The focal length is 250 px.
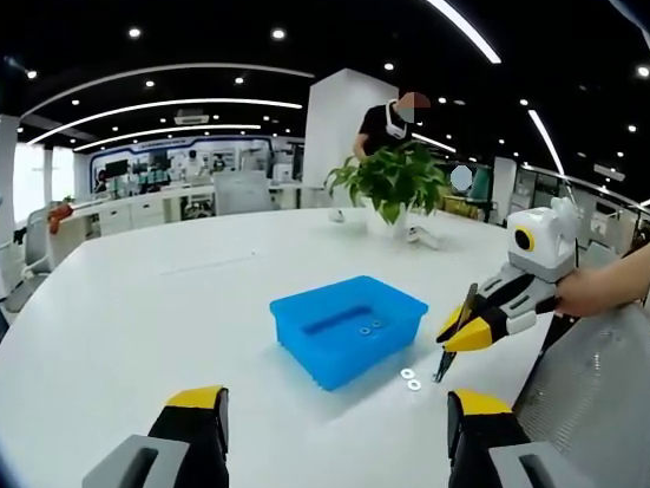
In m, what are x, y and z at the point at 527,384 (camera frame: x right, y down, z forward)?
(0.260, 0.173, 0.201)

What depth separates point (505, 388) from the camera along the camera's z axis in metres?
0.202

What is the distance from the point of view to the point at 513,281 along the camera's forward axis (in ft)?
0.692

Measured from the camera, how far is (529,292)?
0.183m

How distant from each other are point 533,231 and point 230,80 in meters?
4.572

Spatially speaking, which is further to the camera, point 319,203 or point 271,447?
point 319,203

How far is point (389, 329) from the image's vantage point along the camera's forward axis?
0.827 feet

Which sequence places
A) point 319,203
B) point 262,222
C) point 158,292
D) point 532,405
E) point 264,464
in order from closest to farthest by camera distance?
point 264,464 → point 532,405 → point 158,292 → point 262,222 → point 319,203

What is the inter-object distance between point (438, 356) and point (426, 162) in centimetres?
61.6

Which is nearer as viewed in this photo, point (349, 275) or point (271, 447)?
point (271, 447)

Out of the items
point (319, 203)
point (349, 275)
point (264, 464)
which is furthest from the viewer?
point (319, 203)

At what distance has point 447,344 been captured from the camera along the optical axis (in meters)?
0.203

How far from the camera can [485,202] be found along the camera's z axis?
60.70 inches

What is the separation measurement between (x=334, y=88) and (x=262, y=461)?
3533 mm

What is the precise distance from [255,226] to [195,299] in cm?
52.7

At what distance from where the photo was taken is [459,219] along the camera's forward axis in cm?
150.0

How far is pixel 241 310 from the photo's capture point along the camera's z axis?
1.181 ft

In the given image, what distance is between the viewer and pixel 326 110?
3.038 meters

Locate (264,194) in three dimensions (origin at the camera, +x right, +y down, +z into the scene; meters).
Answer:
(-0.459, -0.382, 1.842)

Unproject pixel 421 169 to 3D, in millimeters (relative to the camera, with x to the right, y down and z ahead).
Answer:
(287, -231, 691)

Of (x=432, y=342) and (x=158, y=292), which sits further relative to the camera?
(x=158, y=292)

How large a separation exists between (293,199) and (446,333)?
3795mm

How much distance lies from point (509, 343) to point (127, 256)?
2.916ft
